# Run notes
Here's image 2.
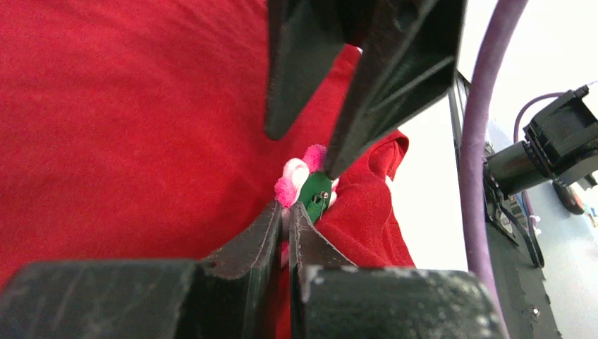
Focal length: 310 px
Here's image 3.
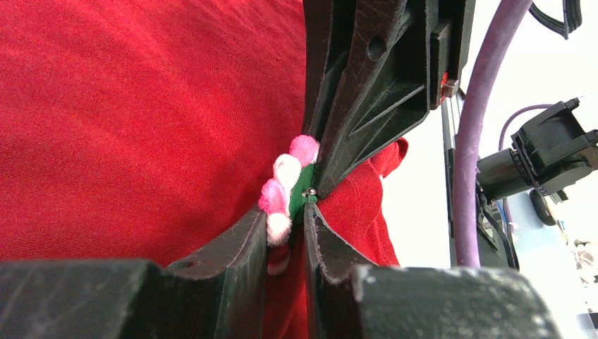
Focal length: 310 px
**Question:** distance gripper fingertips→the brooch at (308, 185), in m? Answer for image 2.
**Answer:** 0.015 m

